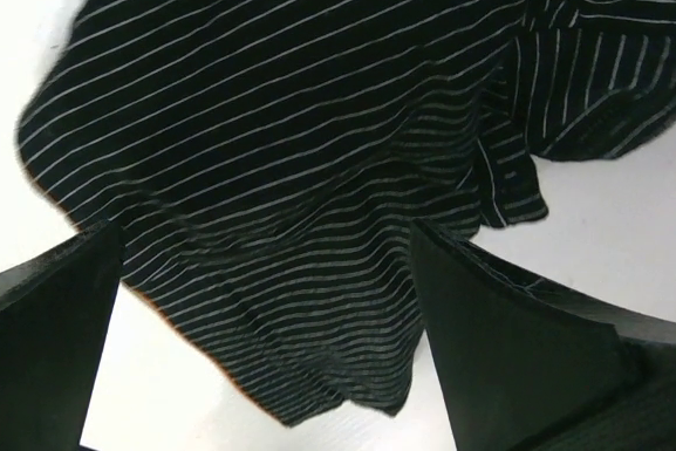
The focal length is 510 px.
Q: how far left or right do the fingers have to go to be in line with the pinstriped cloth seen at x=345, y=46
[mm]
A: That's 21 mm to the right.
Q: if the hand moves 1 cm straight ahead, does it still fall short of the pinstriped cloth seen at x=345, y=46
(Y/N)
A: Y
